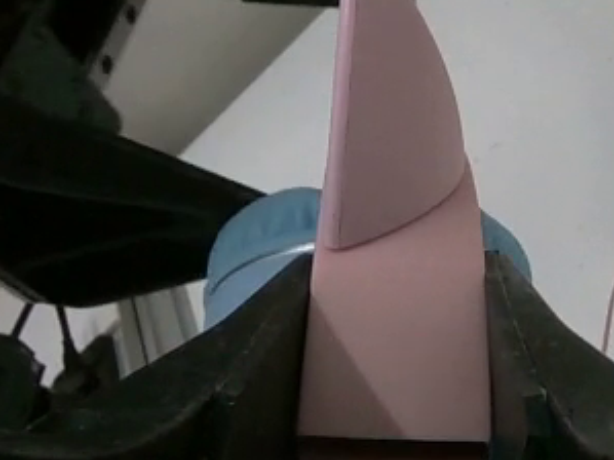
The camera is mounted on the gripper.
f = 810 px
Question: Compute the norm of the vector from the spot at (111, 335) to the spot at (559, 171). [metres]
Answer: 0.429 meters

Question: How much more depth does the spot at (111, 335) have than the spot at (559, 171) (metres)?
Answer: 0.254 meters

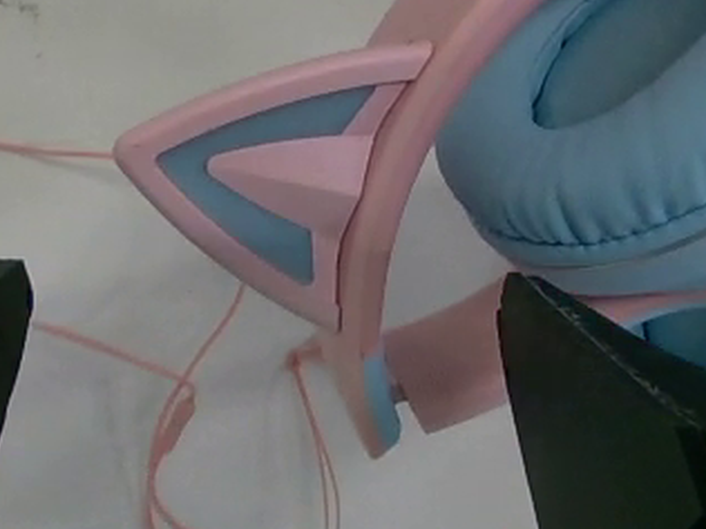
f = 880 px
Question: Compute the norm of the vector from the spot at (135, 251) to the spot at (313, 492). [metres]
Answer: 0.144 meters

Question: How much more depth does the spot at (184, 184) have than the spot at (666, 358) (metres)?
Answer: 0.030 meters

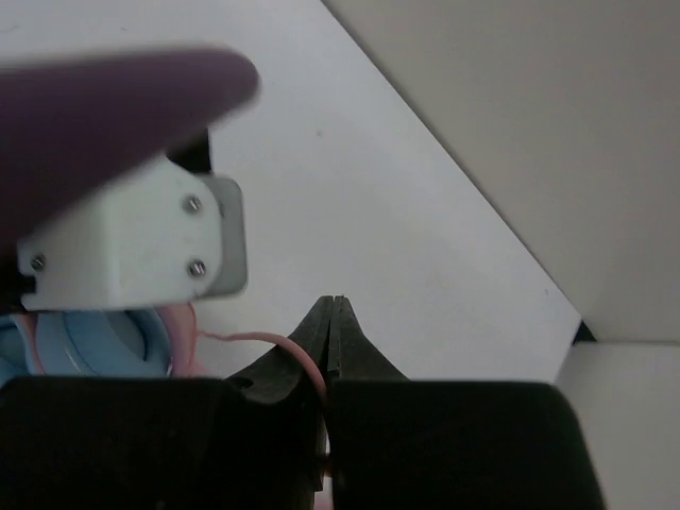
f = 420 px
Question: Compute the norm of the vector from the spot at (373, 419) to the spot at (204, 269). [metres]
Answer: 0.108 meters

